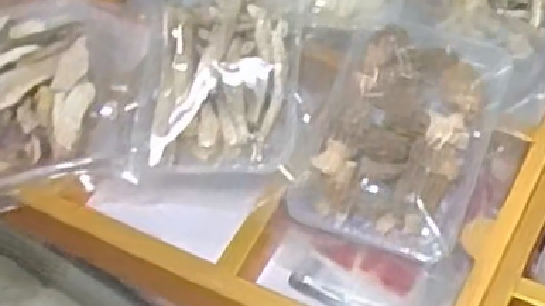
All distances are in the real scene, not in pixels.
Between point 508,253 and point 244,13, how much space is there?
24.5 centimetres

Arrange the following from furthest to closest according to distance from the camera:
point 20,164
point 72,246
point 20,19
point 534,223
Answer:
point 72,246, point 20,19, point 20,164, point 534,223

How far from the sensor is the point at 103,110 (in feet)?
2.030

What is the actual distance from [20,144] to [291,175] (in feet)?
0.616

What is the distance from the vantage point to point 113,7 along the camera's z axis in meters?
0.661

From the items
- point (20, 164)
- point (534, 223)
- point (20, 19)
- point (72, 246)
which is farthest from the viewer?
point (72, 246)

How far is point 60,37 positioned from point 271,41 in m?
0.166

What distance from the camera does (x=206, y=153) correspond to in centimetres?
58.3

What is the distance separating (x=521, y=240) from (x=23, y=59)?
37.5 centimetres

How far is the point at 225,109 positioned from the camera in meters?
0.586

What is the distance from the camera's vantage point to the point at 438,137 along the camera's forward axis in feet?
1.818

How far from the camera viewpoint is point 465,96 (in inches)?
22.34

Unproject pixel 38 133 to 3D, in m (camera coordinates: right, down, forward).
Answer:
(-0.158, -0.014, 0.616)

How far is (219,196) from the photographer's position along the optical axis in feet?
1.911

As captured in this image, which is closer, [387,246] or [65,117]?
[387,246]

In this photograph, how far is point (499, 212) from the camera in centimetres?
54.7

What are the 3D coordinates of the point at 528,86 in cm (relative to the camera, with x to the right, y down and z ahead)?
(17.6, -4.6, 57.9)

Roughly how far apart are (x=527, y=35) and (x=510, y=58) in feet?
0.111

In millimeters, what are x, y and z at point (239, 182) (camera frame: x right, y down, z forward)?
(-21, 19, 577)

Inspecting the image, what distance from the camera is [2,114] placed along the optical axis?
0.629 metres

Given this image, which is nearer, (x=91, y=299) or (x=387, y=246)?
(x=387, y=246)

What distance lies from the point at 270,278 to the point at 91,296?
0.484m
